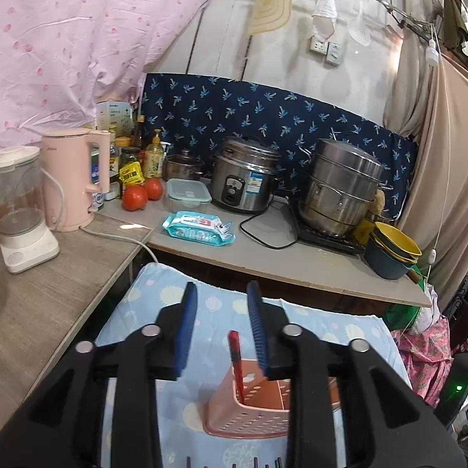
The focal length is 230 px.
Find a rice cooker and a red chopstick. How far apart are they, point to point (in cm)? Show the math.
Rice cooker: at (244, 174), depth ≈ 77.4 cm
Red chopstick: at (234, 335), depth ≈ 15.6 cm
Difference across the image ≈ 27.6 cm
Depth difference = 77.4 − 15.6 = 61.8 cm
Straight-line distance = √(difference across the image² + depth difference²) = √(27.6² + 61.8²) = 67.7 cm
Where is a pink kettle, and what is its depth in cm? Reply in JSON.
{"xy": [64, 148], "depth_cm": 38.7}
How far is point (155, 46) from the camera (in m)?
0.762
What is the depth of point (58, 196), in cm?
41.8
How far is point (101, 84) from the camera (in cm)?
66.9
